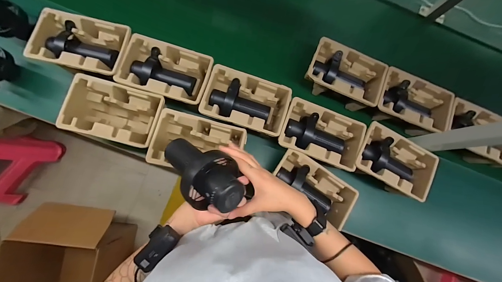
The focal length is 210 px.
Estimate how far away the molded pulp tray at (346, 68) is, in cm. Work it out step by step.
Edge pixels: (311, 61), (381, 91)
Physical size ≈ 24.3 cm
Size in pixels = √((381 - 311)² + (91 - 61)²) = 76 px
Depth = focal length · physical size / size in pixels = 210 · 24.3 / 76 = 67.1 cm
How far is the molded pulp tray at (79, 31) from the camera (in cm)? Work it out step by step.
Edge pixels: (33, 30), (124, 50)
Physical size ≈ 25.3 cm
Size in pixels = √((124 - 33)² + (50 - 30)²) = 93 px
Depth = focal length · physical size / size in pixels = 210 · 25.3 / 93 = 57.1 cm
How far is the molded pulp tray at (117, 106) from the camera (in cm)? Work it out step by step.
Edge pixels: (64, 99), (155, 124)
Physical size ≈ 26.7 cm
Size in pixels = √((155 - 64)² + (124 - 99)²) = 94 px
Depth = focal length · physical size / size in pixels = 210 · 26.7 / 94 = 59.6 cm
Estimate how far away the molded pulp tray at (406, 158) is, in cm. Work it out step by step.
Edge pixels: (362, 143), (432, 182)
Physical size ≈ 23.4 cm
Size in pixels = √((432 - 362)² + (182 - 143)²) = 80 px
Depth = focal length · physical size / size in pixels = 210 · 23.4 / 80 = 61.4 cm
